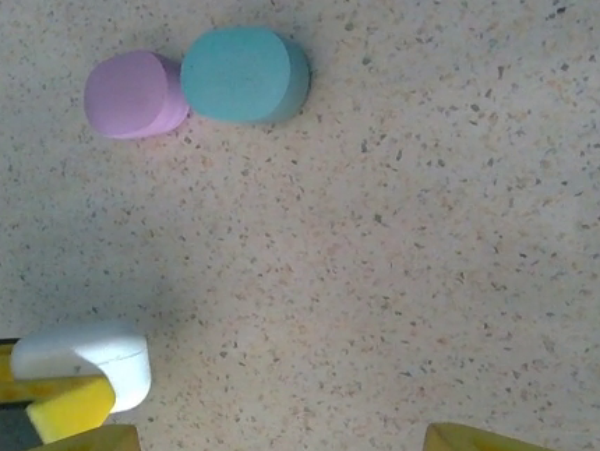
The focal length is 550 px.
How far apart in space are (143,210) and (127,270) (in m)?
0.037

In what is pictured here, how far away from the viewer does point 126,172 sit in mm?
308

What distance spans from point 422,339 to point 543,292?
52 millimetres

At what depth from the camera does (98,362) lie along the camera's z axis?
235 millimetres

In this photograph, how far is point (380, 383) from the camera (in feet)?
0.795

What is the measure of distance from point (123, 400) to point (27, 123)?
0.669ft

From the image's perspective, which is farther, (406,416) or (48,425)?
(406,416)

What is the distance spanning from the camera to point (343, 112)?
0.244 meters

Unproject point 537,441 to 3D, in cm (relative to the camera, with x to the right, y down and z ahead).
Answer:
(9.3, 8.4, 21.3)

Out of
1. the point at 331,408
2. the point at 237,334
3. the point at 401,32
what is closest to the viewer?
the point at 401,32

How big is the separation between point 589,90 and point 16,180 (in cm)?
33.2

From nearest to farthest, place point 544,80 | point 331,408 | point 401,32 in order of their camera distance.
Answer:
point 544,80, point 401,32, point 331,408

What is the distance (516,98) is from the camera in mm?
211

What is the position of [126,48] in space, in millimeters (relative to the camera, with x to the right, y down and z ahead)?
(-97, -98, 303)

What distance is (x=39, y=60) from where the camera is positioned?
33.7cm

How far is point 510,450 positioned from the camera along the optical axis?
7.8cm

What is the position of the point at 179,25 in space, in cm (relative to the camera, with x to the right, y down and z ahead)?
(-6.3, -10.3, 28.4)

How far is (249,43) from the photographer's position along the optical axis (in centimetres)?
23.6

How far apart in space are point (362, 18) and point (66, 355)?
194 millimetres

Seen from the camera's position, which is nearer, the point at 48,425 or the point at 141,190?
the point at 48,425

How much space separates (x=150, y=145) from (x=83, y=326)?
0.345 feet

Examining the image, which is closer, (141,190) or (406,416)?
(406,416)

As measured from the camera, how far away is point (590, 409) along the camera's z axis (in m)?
0.204
